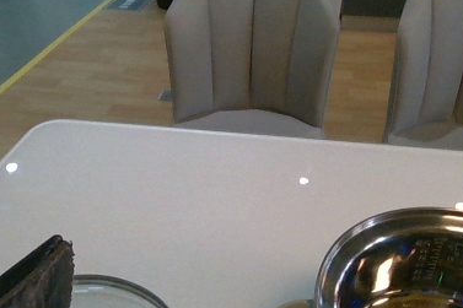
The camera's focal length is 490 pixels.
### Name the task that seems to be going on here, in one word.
Covering

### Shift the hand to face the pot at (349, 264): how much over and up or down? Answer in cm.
right by 9.2 centimeters and down by 20.9 centimeters

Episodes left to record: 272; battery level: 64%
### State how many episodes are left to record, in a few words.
272 episodes left

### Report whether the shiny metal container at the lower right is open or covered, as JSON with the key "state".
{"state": "open"}

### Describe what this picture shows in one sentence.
A glossy white table holds a shiny metal pot and a round glass lid with a metal rim, with grey padded chairs behind it on a wood-look floor and a dark gripper part at the left edge.

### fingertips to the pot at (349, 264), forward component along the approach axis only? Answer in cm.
about 22.0 centimeters

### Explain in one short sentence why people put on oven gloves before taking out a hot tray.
Oven gloves protect their hands from being burned.

